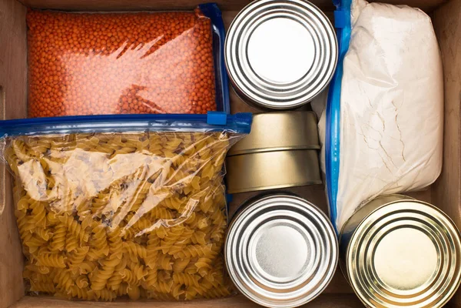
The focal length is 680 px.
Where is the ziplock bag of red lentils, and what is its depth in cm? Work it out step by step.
Pixel: (127, 63)
Opposite edges: (28, 63), (222, 61)
Apparent span = √((222 − 28)² + (63 − 61)²) = 194 px
Actual span ≈ 13.7 cm
Distance from the camera = focal length × actual span ÷ apparent span = 680 × 13.7 ÷ 194 = 48.0 cm
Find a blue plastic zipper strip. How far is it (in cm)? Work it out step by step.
Pixel: (219, 53)
Opposite edges: (212, 3), (226, 112)
Apparent span = √((226 − 212)² + (112 − 3)²) = 110 px
Actual span ≈ 8.2 cm
Distance from the camera = focal length × actual span ÷ apparent span = 680 × 8.2 ÷ 110 = 50.7 cm
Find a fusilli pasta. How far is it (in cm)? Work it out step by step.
Pixel: (122, 213)
Opposite edges: (16, 202), (225, 225)
Apparent span = √((225 − 16)² + (225 − 202)²) = 210 px
Actual span ≈ 14.0 cm
Distance from the camera = focal length × actual span ÷ apparent span = 680 × 14.0 ÷ 210 = 45.3 cm
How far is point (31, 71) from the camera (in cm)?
49.2
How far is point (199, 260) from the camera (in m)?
0.460
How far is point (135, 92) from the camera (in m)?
0.476
